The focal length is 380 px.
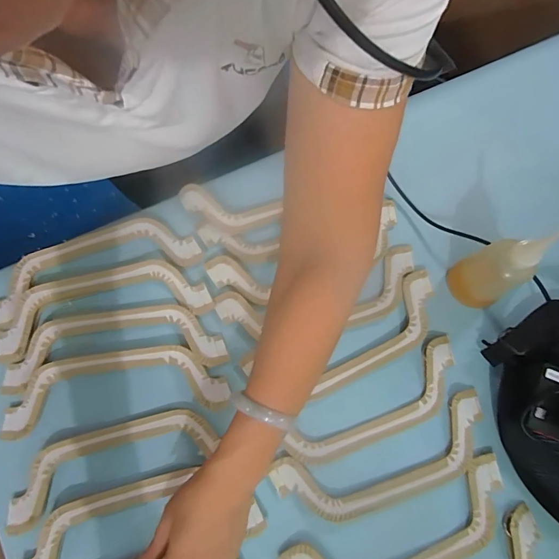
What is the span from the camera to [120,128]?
25.5 cm

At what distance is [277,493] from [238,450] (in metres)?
0.150

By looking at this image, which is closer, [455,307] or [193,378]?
[193,378]

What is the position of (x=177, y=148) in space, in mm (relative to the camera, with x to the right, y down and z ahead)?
(-81, -102, 303)

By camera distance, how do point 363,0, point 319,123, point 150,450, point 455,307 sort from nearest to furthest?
point 363,0 < point 319,123 < point 150,450 < point 455,307

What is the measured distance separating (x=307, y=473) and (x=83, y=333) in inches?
12.81

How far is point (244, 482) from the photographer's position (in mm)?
311

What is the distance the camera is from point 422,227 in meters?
0.537

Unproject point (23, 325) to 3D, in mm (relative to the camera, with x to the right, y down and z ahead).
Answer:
(-317, 58, 465)

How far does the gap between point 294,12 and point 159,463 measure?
1.455 feet

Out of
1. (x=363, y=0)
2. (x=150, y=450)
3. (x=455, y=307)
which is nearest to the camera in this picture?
(x=363, y=0)

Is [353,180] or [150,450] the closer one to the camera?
[353,180]

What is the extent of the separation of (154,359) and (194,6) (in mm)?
372

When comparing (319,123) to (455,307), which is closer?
(319,123)

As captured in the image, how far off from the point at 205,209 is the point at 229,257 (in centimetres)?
7.5

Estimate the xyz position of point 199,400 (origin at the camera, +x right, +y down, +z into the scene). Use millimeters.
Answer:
(-96, 146, 447)

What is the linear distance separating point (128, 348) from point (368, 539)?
36.1 centimetres

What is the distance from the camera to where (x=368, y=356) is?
1.567 ft

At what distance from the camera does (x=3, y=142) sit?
217mm

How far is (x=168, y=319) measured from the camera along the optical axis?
479mm

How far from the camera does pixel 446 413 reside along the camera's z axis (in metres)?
0.458

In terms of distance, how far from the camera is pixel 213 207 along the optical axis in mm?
516

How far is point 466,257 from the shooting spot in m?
0.498
